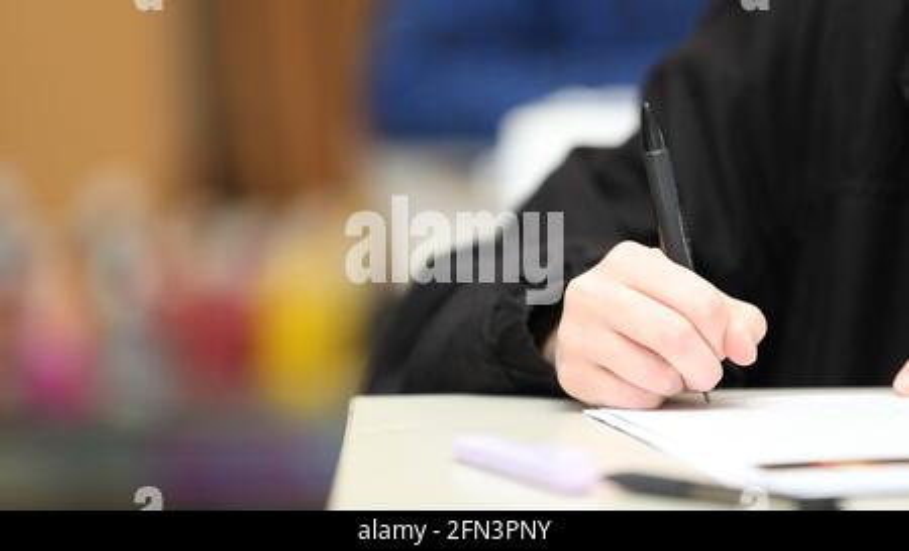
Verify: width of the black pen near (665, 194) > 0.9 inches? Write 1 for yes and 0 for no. 0
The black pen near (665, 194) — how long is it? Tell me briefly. Judging from the image, the black pen near (665, 194) is about 5.2 inches long.
